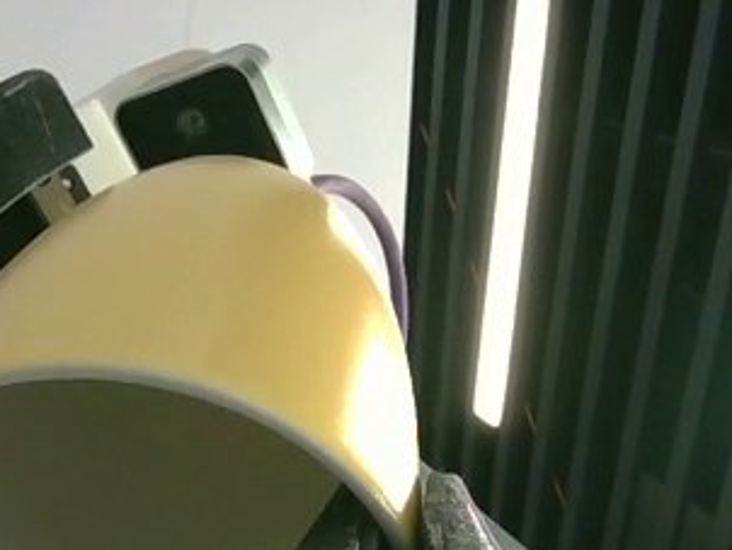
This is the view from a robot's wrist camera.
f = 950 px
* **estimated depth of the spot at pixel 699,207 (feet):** 6.9
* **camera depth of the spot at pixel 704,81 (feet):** 6.5
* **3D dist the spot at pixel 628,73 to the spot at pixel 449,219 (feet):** 2.6
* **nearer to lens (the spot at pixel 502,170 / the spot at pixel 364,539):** spot at pixel 364,539
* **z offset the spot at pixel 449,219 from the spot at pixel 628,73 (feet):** 2.1
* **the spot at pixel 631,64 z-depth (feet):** 7.3
